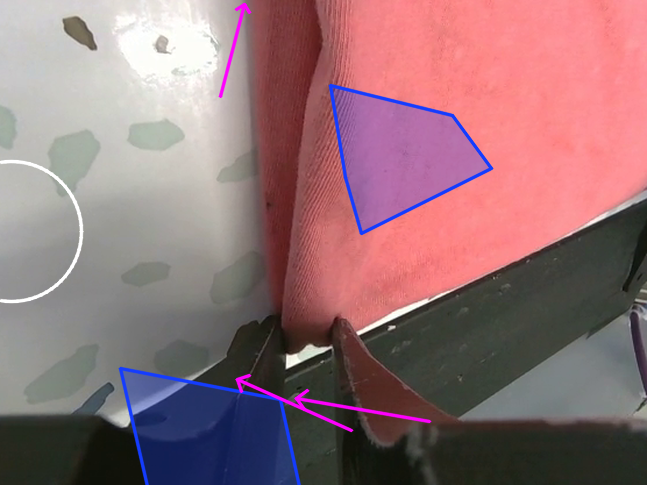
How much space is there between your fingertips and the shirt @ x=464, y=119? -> ~8.3 cm.
